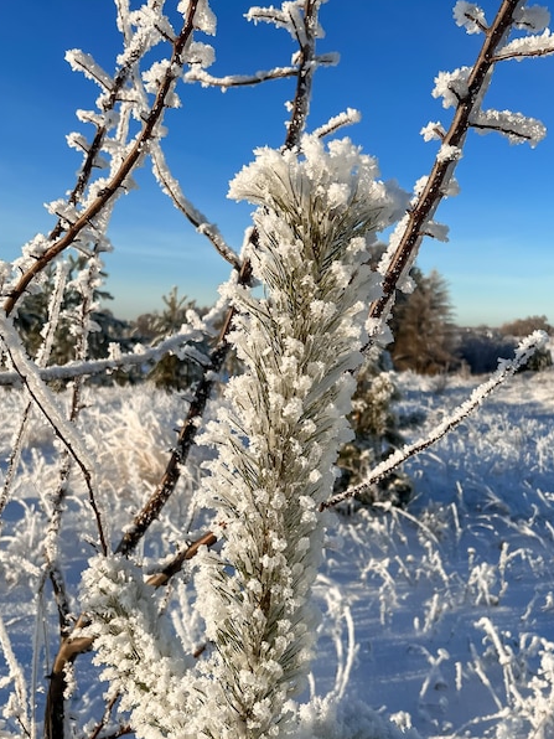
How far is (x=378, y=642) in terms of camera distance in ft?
10.4

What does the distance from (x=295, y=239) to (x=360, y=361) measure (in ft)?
0.36

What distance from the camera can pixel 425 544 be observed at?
448 centimetres

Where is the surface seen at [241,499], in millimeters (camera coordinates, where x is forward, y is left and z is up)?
(474, 29, -105)

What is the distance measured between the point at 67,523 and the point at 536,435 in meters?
9.32

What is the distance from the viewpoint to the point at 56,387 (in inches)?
148

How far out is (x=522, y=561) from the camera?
4.77 m

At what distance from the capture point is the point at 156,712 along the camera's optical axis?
58 cm

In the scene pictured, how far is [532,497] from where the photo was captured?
275 inches

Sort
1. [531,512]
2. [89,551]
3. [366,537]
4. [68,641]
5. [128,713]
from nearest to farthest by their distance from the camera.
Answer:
[68,641] → [128,713] → [89,551] → [366,537] → [531,512]

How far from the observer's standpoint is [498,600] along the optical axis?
381 cm

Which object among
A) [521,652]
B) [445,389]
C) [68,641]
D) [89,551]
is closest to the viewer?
[68,641]

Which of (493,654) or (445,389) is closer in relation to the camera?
(493,654)

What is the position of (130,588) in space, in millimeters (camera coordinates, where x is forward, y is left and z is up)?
(631, 158, -237)

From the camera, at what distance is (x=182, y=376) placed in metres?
12.1

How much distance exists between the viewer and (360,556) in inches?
178

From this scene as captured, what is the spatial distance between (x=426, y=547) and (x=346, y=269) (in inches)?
187

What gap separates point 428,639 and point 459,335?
21640mm

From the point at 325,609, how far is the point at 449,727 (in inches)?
50.8

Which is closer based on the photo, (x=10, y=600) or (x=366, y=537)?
(x=10, y=600)

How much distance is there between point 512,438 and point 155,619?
10.6 m

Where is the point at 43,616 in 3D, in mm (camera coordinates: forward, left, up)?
(1276, 511, -542)

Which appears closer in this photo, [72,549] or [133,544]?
[133,544]
